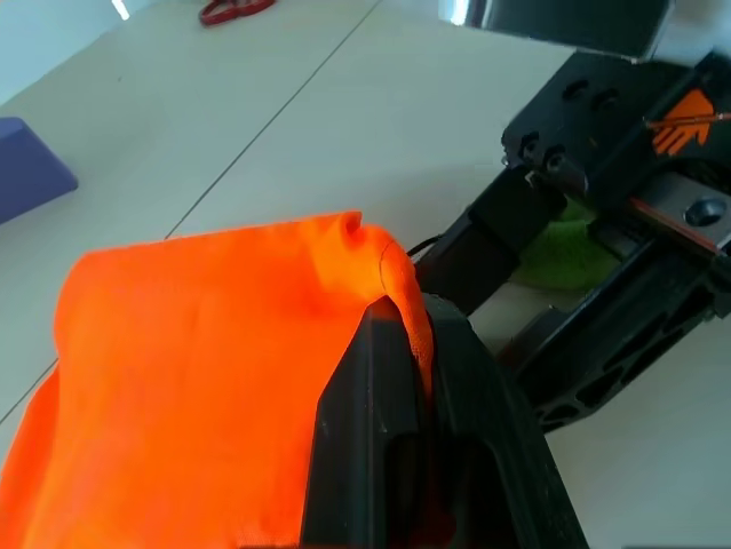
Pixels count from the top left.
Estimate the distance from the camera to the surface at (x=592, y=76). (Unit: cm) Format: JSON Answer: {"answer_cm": 10.1}
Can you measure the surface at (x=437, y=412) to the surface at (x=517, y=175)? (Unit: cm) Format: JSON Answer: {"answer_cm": 9.2}
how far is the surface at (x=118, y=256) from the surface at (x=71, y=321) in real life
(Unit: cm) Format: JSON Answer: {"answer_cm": 3.1}
